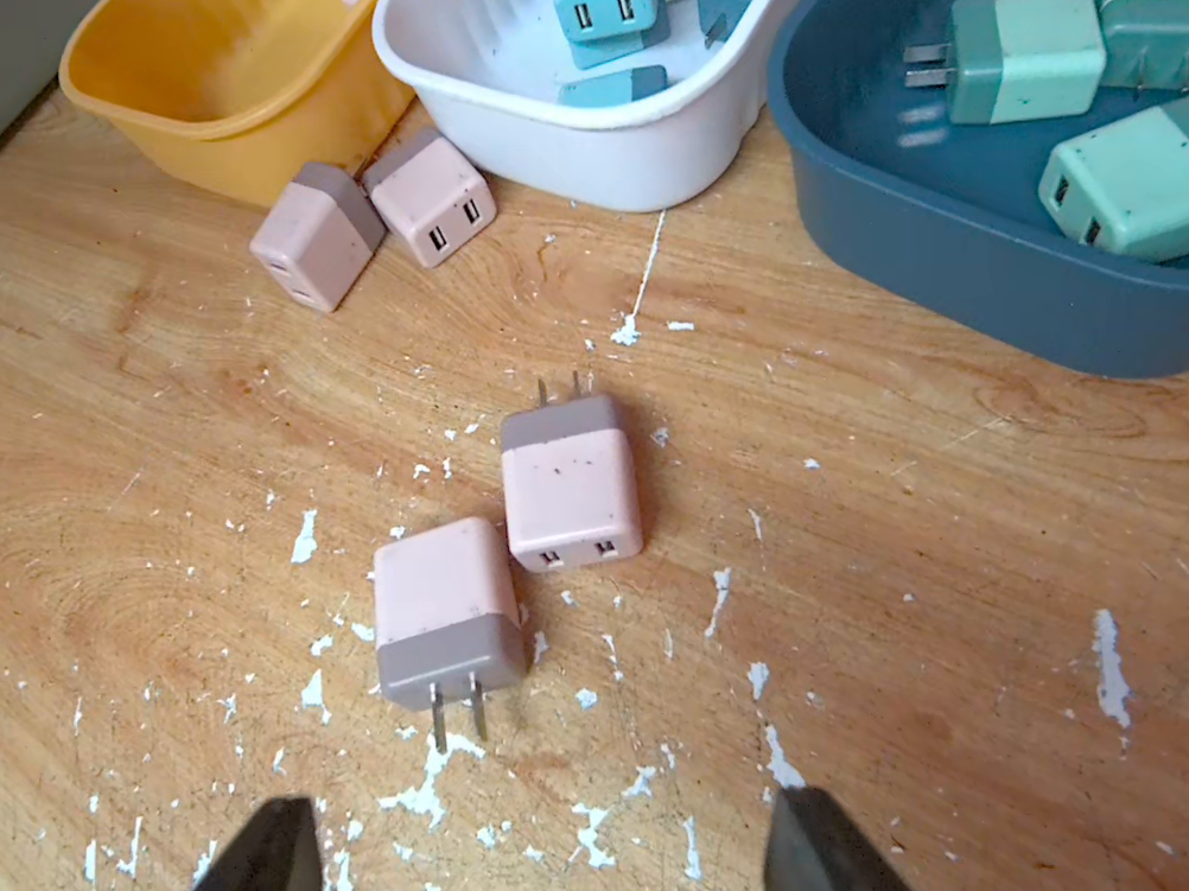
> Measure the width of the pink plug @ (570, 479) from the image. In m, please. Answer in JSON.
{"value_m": 0.042}
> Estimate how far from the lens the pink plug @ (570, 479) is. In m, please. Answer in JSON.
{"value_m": 0.253}
